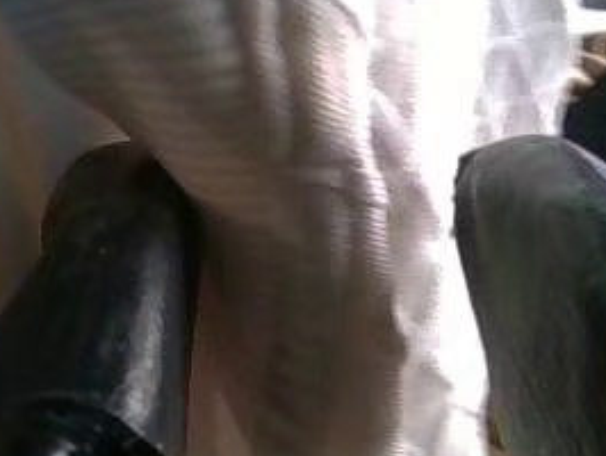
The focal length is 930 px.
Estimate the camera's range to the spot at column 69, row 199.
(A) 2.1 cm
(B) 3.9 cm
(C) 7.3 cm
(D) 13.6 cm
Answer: C
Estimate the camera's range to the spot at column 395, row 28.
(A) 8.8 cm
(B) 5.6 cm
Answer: A
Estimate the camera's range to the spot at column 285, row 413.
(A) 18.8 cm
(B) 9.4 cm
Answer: B
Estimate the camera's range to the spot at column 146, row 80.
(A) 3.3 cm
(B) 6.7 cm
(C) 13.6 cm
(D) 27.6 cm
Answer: B
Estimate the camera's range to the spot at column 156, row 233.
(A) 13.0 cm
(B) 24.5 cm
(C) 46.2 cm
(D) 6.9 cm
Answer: D
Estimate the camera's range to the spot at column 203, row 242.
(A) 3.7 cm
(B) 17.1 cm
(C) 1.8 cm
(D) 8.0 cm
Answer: D
